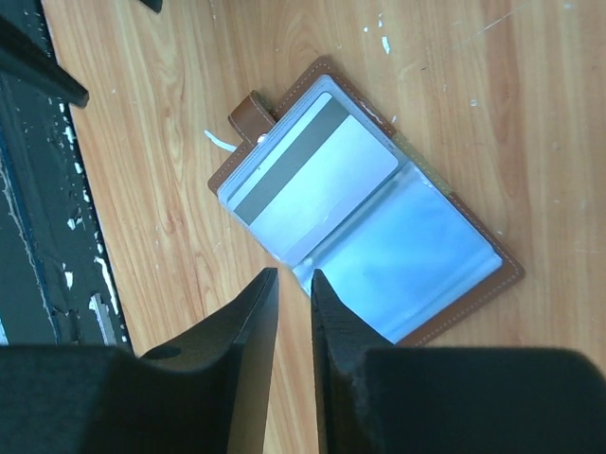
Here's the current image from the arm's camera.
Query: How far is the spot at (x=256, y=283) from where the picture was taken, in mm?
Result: 128
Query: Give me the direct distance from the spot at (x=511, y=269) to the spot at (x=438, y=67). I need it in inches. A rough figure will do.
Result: 4
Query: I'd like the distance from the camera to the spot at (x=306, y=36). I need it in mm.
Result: 221
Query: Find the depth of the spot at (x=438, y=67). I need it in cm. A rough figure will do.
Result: 21
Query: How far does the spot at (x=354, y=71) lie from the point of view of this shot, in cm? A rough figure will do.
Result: 22
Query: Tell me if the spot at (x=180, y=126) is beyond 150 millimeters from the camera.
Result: Yes
